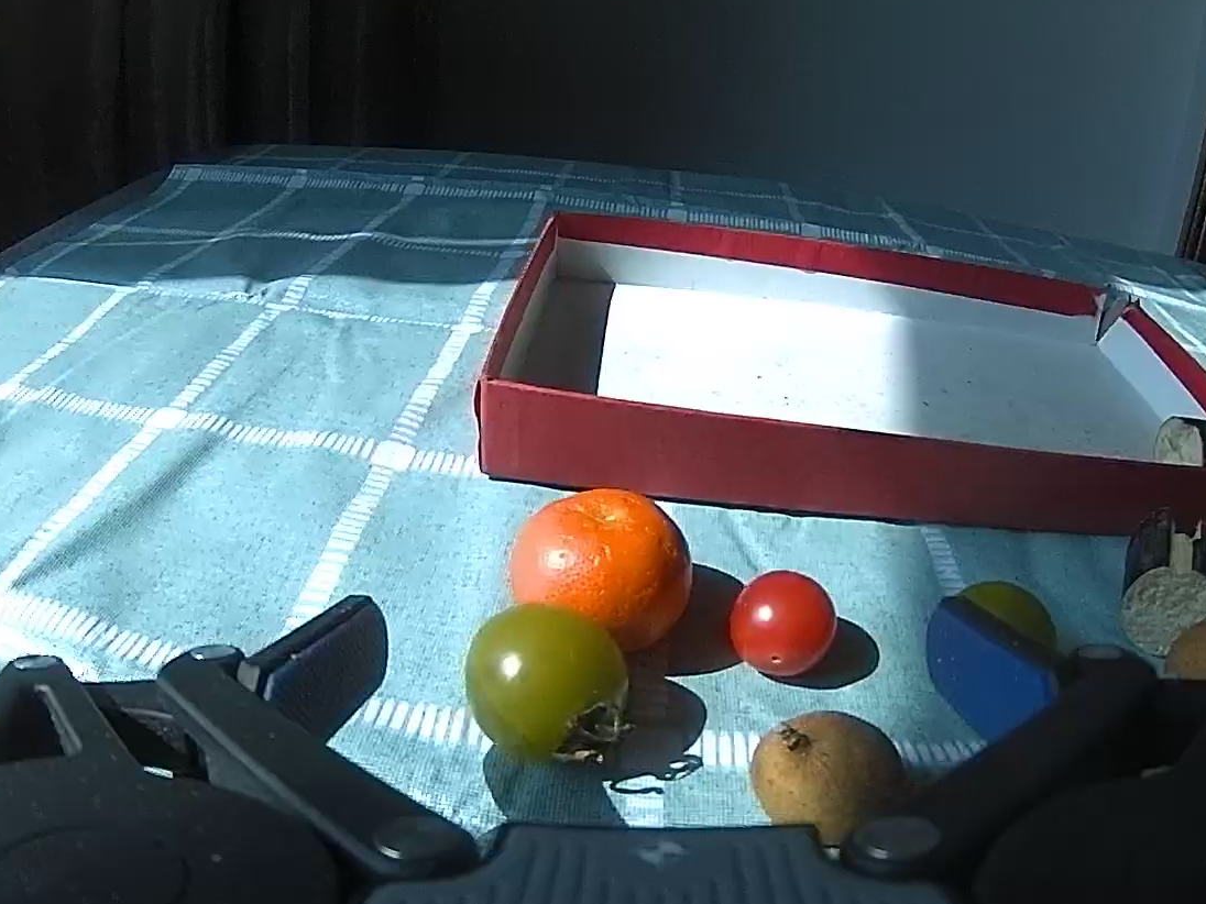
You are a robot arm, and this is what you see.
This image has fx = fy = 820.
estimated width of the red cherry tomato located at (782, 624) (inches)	1.0
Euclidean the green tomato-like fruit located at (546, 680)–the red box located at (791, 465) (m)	0.118
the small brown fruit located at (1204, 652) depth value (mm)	184
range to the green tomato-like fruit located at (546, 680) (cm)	15.3
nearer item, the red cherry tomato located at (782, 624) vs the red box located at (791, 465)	red cherry tomato
